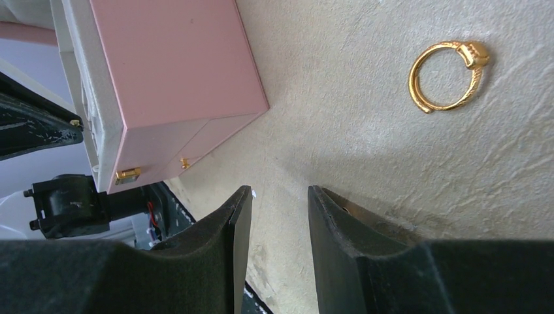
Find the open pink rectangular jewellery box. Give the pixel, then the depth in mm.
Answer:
(169, 65), 139 mm

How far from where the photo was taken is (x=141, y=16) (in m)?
0.137

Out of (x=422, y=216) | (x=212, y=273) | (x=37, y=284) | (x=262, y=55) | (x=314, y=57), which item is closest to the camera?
(x=37, y=284)

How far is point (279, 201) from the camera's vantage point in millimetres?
183

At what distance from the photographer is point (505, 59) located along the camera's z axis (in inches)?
3.03

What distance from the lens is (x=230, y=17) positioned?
167mm

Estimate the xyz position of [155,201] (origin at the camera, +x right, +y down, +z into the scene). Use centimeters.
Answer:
(-19.5, 6.1, 43.6)

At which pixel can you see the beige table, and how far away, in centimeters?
(366,150), 12.1 centimeters

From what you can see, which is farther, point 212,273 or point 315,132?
point 315,132

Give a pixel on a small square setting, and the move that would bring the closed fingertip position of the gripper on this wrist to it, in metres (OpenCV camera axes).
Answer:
(475, 53), offset (0.055, -0.045, -0.073)

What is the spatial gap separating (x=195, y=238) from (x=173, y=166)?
18.1cm

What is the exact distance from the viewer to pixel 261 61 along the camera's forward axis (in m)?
0.166

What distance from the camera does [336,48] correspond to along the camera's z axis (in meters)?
0.121

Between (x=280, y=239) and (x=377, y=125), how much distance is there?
110 millimetres

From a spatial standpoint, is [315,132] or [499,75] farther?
[315,132]

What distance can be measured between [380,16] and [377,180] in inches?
2.48

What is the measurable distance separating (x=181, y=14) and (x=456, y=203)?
15.5 cm

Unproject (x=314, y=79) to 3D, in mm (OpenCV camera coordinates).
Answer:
(15, -39, 136)

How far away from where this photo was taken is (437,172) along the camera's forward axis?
0.098 meters

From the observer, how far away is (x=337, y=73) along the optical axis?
0.124 m
